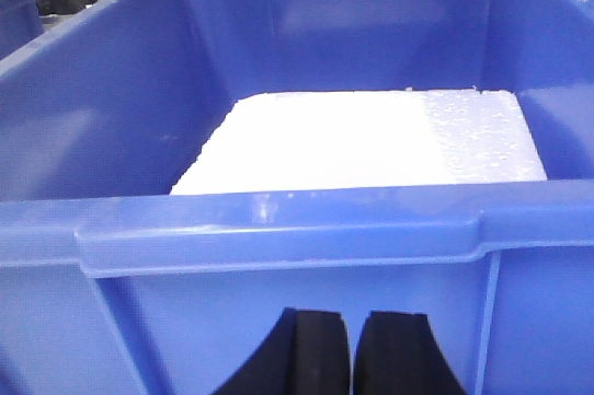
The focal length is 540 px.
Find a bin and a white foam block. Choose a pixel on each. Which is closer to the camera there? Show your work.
Bin: at (556, 286), depth: about 19.9 cm
White foam block: at (312, 139), depth: about 43.6 cm
Compare the depths: 19.9 < 43.6
Closer: bin
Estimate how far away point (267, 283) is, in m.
0.193
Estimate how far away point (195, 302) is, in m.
0.200
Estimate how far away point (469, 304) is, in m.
0.201
